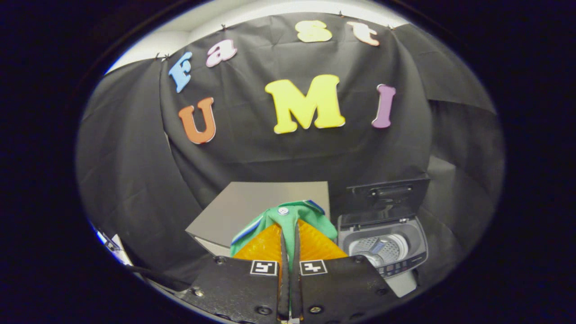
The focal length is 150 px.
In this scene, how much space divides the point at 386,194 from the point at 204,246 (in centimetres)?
65.0

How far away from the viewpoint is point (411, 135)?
25.12 inches

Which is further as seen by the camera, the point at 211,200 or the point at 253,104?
the point at 211,200

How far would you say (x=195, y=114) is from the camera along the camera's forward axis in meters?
0.709

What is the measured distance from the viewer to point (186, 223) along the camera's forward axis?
75.7cm

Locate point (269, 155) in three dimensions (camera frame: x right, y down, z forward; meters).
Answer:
(-0.129, -0.055, 0.809)

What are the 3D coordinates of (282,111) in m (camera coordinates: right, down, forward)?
(-0.049, -0.302, 0.681)

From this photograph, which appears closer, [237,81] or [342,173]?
[237,81]

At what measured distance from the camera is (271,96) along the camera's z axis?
0.657 metres

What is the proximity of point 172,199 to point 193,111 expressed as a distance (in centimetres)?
67.6

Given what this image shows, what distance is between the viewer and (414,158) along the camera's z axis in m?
0.672

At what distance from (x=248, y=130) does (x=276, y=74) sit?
380mm

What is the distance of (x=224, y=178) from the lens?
91.0 centimetres

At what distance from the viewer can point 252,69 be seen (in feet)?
1.924

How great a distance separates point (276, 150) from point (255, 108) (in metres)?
0.285

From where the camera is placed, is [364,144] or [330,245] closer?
[330,245]

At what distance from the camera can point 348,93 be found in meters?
0.611

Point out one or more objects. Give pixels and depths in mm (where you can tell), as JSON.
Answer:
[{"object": "green garment", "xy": [288, 216]}, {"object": "grey table", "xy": [234, 211], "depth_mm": 348}, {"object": "dark cable", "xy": [148, 272]}, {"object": "small grey top-loading washing machine", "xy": [382, 245]}]
